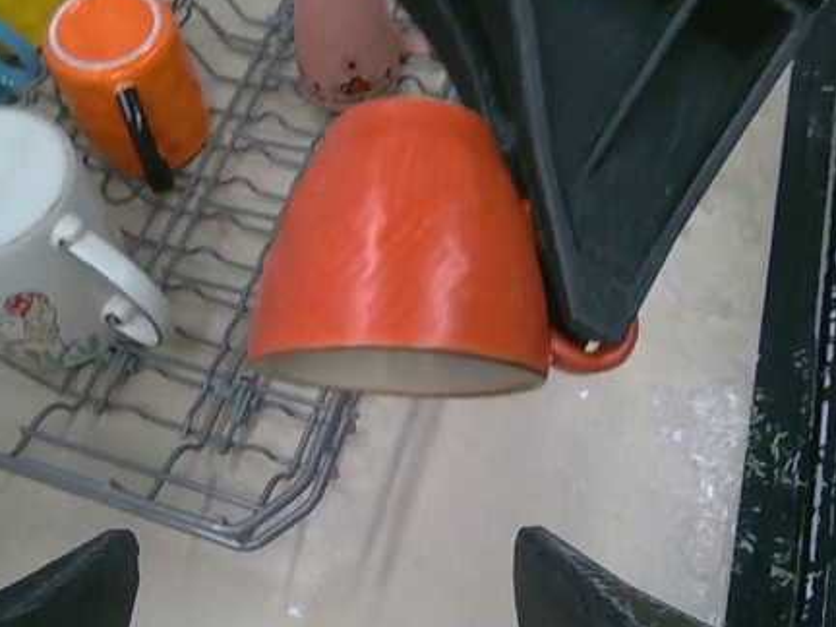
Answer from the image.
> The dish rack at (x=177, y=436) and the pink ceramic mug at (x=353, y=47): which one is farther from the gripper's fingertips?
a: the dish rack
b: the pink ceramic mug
b
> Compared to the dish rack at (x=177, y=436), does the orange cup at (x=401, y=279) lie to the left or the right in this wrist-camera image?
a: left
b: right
b
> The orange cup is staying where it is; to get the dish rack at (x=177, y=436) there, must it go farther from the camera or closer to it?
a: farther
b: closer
b
